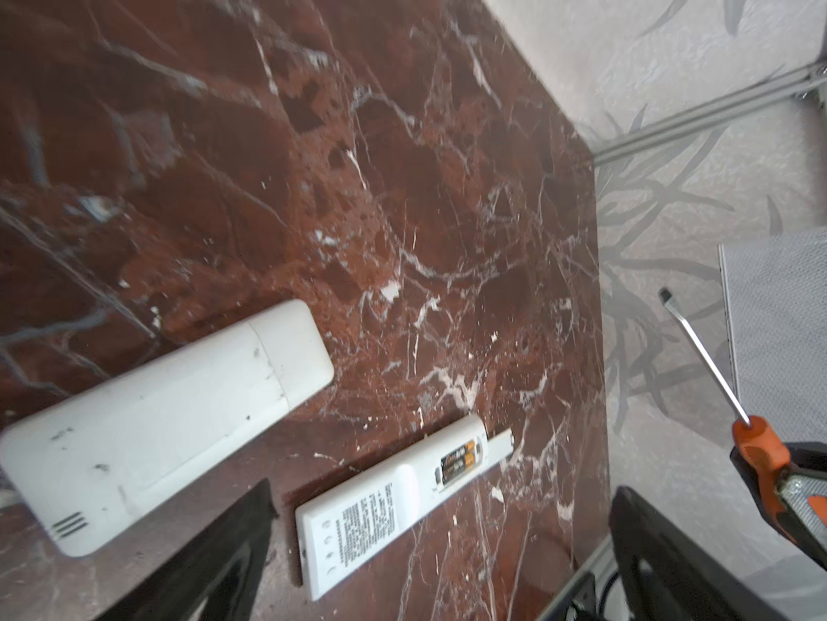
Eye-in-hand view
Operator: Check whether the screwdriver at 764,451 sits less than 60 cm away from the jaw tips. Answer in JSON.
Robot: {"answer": true}
